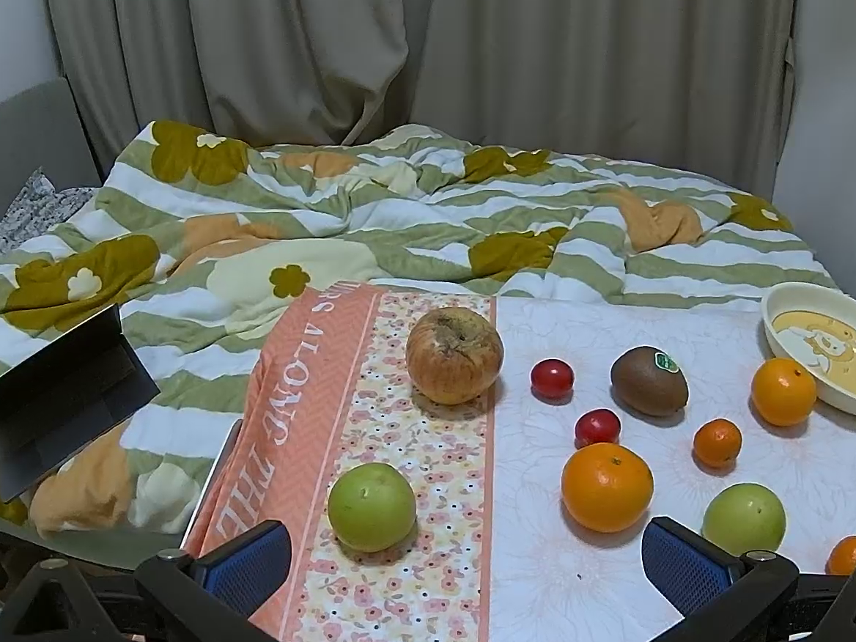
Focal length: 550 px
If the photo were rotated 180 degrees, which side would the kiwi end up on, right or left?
left

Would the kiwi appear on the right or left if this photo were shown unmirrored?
right

